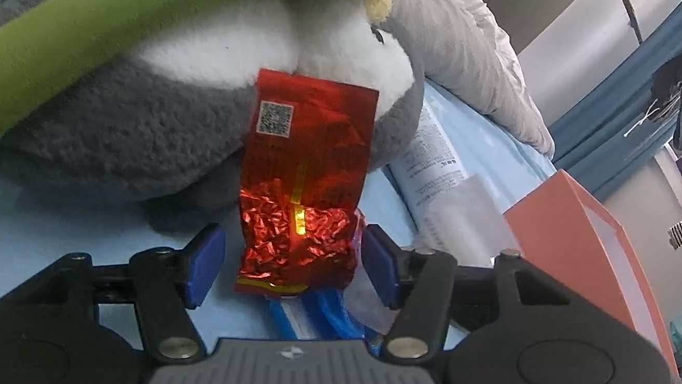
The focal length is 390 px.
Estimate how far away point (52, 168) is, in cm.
9.5
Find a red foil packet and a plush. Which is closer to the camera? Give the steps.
Red foil packet: at (303, 190), depth ≈ 15.5 cm
Plush: at (129, 123), depth ≈ 10.9 cm
Comparison: 10.9 < 15.5
Closer to the camera: plush
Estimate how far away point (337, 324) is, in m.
0.16
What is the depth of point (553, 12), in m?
1.52
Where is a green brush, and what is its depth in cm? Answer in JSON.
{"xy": [98, 9], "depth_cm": 9.2}
